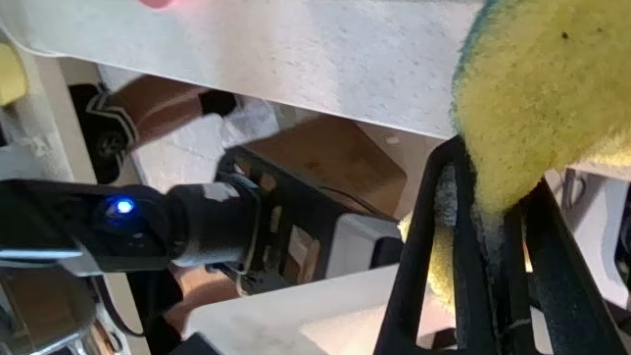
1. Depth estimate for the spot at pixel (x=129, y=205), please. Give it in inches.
Approximately 24.8 in.
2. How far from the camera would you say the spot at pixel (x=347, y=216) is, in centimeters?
Estimated at 60.3 cm.
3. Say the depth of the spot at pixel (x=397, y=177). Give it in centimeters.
187.9 cm from the camera.
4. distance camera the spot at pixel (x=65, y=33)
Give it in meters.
It's roughly 1.036 m from the lens.
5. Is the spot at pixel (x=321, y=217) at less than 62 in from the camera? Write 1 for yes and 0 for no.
1
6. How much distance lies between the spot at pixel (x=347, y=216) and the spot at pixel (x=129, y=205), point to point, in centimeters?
I'd say 20.5 cm.
